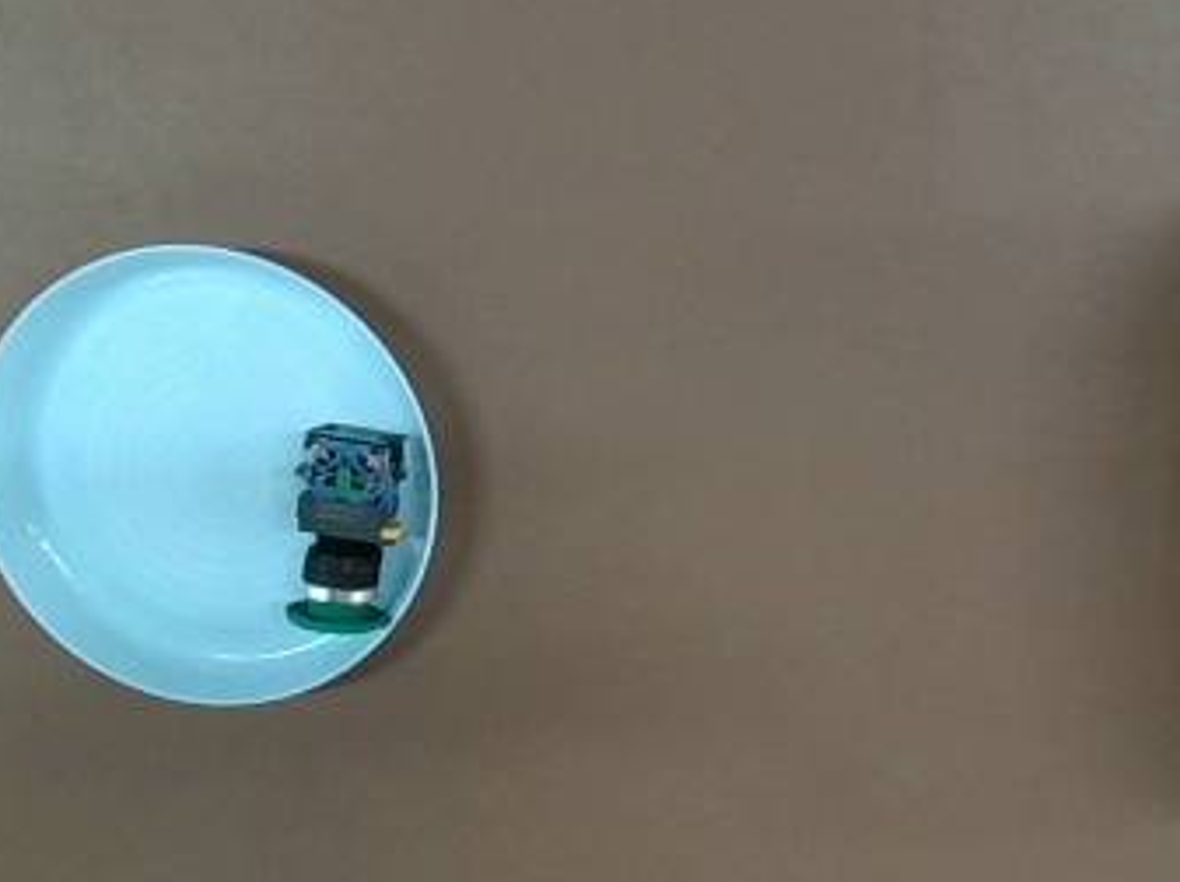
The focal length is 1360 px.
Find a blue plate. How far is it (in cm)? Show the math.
Pixel: (96, 526)
Edge pixels: (204, 246), (204, 705)
Span in the image = 705 - 246 = 459 px
Real span: about 18.5 cm
Depth = focal length * real span / span in the image = 1360 * 18.5 / 459 = 54.8 cm
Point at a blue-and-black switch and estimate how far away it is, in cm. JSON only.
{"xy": [348, 519], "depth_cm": 51.9}
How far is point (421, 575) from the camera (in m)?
0.536
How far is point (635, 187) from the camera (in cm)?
51.9
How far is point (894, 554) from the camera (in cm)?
55.0
